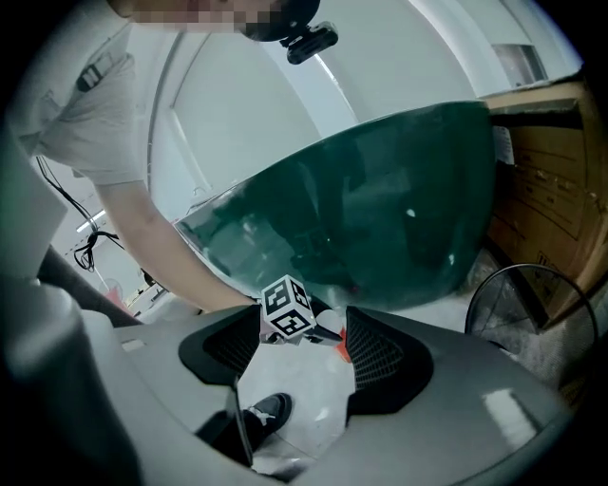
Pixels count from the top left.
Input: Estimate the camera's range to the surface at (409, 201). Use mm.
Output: 187 millimetres.
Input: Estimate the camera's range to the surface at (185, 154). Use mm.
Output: 1298 millimetres.
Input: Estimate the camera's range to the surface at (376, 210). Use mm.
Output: 209 millimetres.
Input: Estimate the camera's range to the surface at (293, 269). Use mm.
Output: 338 millimetres.
